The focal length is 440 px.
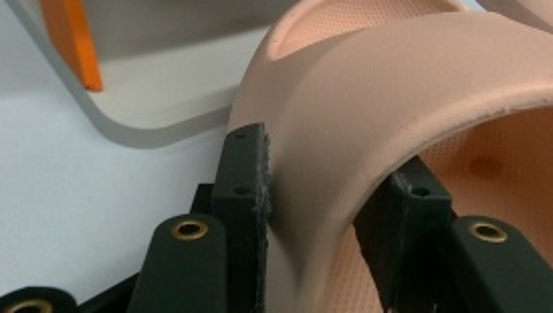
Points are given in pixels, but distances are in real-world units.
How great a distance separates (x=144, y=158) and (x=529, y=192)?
0.151 m

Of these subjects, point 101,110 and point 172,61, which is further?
point 172,61

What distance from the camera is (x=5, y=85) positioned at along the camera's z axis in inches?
7.32

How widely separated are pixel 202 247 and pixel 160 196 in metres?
0.111

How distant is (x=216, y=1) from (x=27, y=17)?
11.0 centimetres

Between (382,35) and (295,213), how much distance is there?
4.8cm

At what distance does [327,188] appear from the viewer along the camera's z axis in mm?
82

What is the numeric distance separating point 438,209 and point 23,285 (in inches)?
4.97

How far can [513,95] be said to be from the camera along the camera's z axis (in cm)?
7.7

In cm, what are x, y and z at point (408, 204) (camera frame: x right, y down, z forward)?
(2.1, 0.8, 7.2)

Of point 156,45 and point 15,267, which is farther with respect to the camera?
point 156,45

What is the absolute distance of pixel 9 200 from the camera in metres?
0.152

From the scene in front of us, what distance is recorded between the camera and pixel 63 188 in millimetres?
162

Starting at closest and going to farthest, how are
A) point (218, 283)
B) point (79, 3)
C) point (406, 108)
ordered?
1. point (218, 283)
2. point (406, 108)
3. point (79, 3)

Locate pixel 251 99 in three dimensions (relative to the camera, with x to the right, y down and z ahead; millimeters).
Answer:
(-8, -19, 143)

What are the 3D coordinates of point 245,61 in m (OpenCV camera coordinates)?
(-0.017, -0.052, 0.236)

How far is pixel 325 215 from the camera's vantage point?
3.15 inches

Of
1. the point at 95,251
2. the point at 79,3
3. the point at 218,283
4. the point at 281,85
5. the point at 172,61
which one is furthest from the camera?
the point at 172,61

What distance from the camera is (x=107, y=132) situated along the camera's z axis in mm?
181

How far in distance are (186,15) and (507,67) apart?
20.5 cm

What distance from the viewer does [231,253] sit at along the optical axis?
77 mm

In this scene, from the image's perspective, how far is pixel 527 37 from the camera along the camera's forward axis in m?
0.092

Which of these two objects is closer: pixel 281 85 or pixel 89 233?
pixel 281 85
